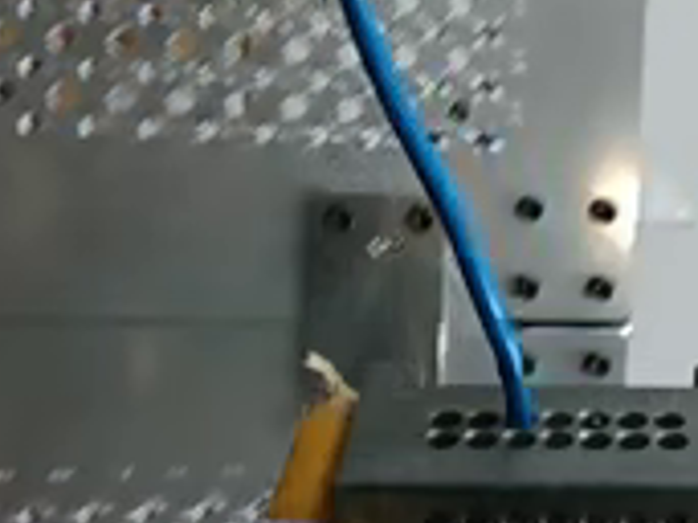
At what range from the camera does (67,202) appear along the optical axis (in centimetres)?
45.8

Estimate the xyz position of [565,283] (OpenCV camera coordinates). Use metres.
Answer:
(0.083, 0.009, 0.469)

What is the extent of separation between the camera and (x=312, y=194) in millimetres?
461

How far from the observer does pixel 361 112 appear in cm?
45.9

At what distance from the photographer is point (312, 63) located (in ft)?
1.50

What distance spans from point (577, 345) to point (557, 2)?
13.2 cm

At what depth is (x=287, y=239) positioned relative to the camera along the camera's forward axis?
0.46 metres

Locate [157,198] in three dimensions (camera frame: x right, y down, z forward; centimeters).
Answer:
(-6.8, -2.3, 45.9)

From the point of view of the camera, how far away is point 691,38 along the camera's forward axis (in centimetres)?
107.4

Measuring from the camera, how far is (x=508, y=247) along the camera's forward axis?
1.531 feet

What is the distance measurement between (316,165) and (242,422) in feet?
0.33

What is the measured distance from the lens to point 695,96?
1080 mm

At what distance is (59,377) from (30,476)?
3.7 centimetres

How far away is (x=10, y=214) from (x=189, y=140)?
2.62 inches

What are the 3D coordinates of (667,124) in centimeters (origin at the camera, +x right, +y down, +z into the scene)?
(28.5, -12.4, 107.9)

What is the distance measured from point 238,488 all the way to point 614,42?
0.22 meters

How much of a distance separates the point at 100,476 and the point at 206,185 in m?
0.11

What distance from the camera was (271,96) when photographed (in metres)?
0.46
